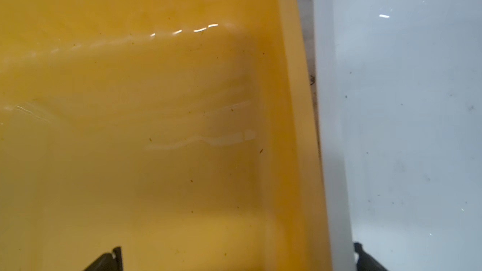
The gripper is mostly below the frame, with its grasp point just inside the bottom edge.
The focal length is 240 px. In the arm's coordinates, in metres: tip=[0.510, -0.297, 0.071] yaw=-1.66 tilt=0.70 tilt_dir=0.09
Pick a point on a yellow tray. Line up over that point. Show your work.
Yellow tray: at (95, 115)
Going straight down, the gripper lands at: (243, 235)
Offset right in the image ≈ -0.109 m
Offset up in the image ≈ 0.077 m
Image right, in the arm's axes = (cos(yaw), sin(yaw)) = (cos(-1.66), sin(-1.66)) = (-0.089, -0.996)
Image up, in the arm's axes = (-sin(yaw), cos(yaw)) = (0.996, -0.089)
Move = offset right × image right + offset up × image up = -0.109 × (-0.089, -0.996) + 0.077 × (0.996, -0.089) = (0.086, 0.102) m
Goal = tip + move = (0.510, -0.297) + (0.086, 0.102) = (0.596, -0.195) m
Length of the move = √(0.086² + 0.102²) = 0.133 m
Already lined up (within 0.02 m)? 0.133 ≥ 0.02, so no
